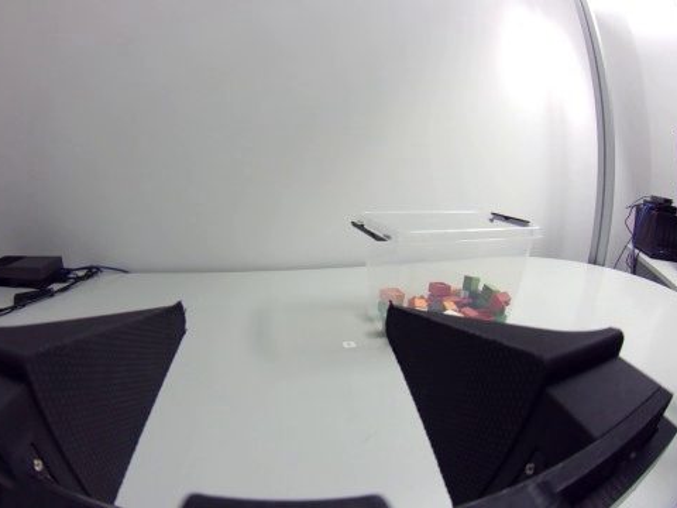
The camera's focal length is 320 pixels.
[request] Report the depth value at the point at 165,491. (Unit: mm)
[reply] Approximately 185 mm.
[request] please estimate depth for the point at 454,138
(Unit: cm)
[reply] Depth: 84.2 cm.
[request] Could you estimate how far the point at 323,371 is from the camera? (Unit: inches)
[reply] Close to 15.6 in.
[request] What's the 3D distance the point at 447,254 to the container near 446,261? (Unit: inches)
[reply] Roughly 0.4 in.
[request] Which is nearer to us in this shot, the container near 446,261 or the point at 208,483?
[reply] It looks like the point at 208,483 is nearer.
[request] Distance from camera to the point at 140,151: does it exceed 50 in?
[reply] nope
